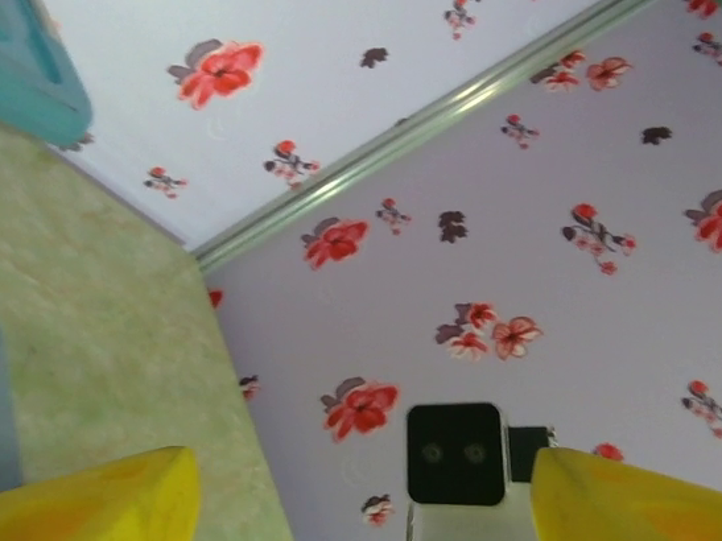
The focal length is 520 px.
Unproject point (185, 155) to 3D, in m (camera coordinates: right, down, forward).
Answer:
(-0.249, -0.163, 0.734)

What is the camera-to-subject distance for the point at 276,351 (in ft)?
2.699

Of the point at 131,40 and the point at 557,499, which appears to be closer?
the point at 557,499

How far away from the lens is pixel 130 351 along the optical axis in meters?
0.537

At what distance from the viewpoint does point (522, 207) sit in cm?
79.5

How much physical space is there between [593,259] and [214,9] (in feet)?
1.932

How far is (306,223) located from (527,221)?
362 mm

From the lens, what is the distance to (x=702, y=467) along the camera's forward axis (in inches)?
23.90

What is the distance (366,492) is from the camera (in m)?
0.703

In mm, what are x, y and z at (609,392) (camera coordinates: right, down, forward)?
(321, 158, 667)

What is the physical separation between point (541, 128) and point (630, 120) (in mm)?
129

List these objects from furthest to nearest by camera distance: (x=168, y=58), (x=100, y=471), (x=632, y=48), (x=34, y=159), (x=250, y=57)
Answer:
(x=632, y=48) > (x=250, y=57) > (x=168, y=58) > (x=34, y=159) > (x=100, y=471)

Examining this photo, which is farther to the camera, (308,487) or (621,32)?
(621,32)

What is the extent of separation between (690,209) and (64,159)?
2.748 ft

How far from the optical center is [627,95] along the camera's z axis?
2.666 feet

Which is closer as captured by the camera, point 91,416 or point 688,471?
point 91,416

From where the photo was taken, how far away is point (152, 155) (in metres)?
0.707

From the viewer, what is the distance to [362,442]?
28.73 inches

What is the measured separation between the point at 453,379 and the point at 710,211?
424mm

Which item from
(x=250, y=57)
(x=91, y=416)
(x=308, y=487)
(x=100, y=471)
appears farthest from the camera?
(x=308, y=487)

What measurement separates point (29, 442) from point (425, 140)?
71.5 centimetres

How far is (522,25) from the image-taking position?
2.703ft

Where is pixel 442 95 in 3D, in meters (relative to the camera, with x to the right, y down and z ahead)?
(0.137, -0.292, 0.871)
